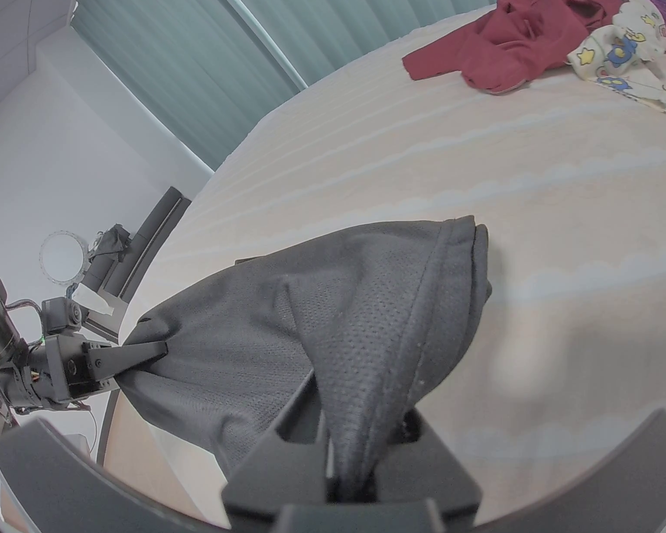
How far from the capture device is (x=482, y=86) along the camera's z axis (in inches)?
6.67

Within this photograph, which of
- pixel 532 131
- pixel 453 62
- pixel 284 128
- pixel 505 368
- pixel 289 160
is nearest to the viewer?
pixel 505 368

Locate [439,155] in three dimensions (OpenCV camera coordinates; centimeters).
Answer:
(9.8, -10.0, 17.7)

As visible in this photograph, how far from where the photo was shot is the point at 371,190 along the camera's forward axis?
20.8cm

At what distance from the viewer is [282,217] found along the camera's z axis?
0.288 meters

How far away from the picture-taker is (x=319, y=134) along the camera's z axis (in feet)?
1.296

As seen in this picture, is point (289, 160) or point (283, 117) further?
point (283, 117)

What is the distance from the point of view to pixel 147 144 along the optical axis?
5.401 feet

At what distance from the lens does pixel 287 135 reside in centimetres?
54.2

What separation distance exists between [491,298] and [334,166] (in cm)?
24.9

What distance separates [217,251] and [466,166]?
0.384 metres

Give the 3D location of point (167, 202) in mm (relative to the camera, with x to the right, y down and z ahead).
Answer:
(-1676, -604, 1901)

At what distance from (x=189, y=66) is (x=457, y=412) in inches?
90.94

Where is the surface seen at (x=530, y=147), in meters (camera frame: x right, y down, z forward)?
(0.154, -0.088, 0.122)

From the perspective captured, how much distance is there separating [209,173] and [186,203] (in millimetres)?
440

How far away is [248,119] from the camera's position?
1.612 metres

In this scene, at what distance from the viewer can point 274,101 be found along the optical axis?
55.93 inches

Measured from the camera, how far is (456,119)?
187mm

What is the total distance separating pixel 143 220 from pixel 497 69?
9.408 feet

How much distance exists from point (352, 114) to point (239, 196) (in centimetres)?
30.3

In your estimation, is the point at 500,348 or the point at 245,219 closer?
the point at 500,348

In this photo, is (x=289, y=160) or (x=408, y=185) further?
(x=289, y=160)

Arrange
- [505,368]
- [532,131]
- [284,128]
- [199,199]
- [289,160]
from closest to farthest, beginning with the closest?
[505,368], [532,131], [289,160], [284,128], [199,199]
